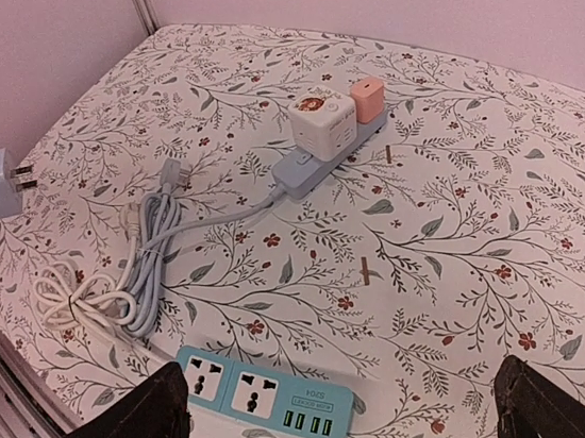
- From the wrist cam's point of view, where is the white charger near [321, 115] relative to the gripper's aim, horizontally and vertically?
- Left by 15 millimeters, up by 12 millimeters
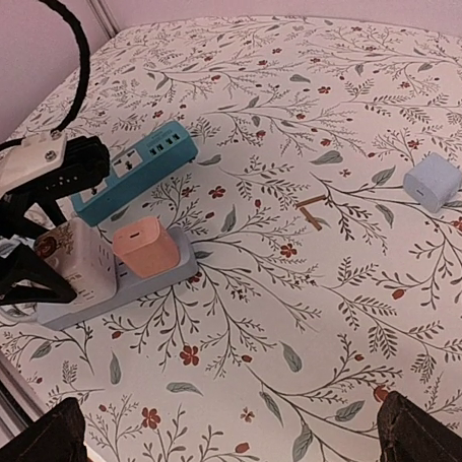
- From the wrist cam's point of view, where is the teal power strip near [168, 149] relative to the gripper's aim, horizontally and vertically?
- Left by 65 millimeters, up by 24 millimeters
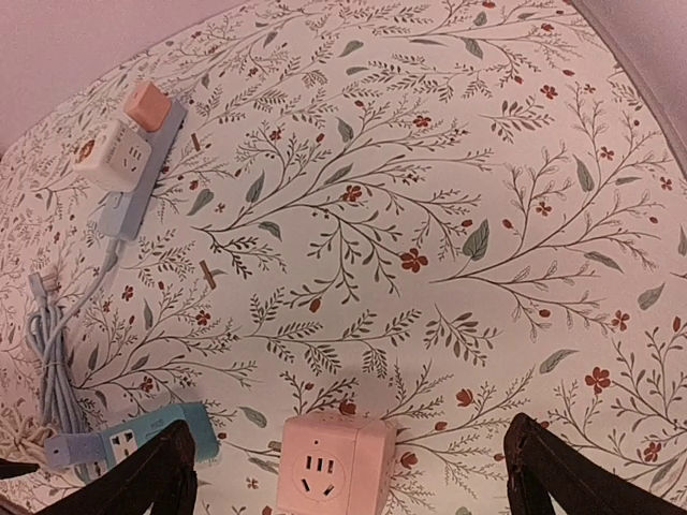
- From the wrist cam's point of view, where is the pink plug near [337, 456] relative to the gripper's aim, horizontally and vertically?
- Left by 5 millimeters, down by 86 millimeters
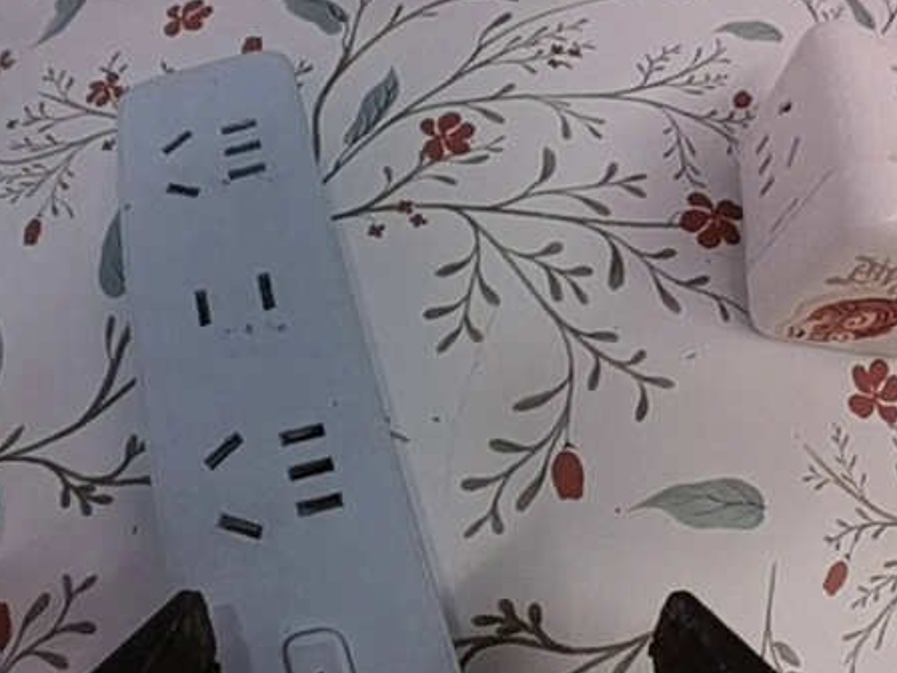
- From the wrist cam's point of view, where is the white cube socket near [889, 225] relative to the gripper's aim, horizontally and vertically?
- Right by 84 millimeters, up by 52 millimeters
